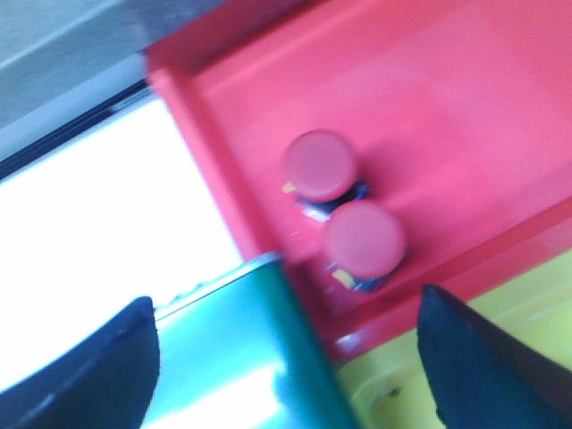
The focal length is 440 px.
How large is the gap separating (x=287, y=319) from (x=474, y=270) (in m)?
0.103

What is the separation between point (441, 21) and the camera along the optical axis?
1.002ft

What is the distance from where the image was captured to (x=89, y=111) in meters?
0.342

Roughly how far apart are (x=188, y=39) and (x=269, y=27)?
0.063m

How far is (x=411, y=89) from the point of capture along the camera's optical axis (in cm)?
29.8

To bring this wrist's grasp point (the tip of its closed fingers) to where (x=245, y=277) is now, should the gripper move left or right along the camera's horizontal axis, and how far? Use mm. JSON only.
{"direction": "left", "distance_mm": 22}

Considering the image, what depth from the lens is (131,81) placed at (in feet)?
1.096

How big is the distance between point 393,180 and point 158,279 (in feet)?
0.564

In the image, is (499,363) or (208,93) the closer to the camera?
(499,363)

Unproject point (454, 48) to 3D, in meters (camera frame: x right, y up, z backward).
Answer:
(0.115, 0.104, -0.298)

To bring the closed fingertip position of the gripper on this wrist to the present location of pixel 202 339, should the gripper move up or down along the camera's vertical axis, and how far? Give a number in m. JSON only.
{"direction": "down", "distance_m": 0.033}

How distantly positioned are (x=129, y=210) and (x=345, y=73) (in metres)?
0.184

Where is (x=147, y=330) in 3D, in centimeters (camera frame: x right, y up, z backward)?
(-3.2, -2.9, -10.3)

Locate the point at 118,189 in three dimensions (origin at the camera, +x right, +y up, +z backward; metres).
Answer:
(-0.123, 0.011, -0.328)

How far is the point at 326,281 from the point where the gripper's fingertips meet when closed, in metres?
0.163

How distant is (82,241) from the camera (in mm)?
323

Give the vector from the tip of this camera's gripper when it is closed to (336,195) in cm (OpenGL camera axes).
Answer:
(2.3, 3.6, -9.9)

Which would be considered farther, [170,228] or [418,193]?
[170,228]

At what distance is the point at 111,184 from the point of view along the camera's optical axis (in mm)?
331

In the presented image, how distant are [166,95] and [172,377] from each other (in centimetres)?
18.8

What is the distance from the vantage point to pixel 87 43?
0.263 meters

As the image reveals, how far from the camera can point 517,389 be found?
70 millimetres

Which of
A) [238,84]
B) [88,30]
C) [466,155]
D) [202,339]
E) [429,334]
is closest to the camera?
[429,334]

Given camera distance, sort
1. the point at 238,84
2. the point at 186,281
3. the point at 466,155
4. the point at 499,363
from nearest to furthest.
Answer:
1. the point at 499,363
2. the point at 466,155
3. the point at 186,281
4. the point at 238,84

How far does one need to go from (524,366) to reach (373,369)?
0.547ft

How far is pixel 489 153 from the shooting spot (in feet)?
0.903
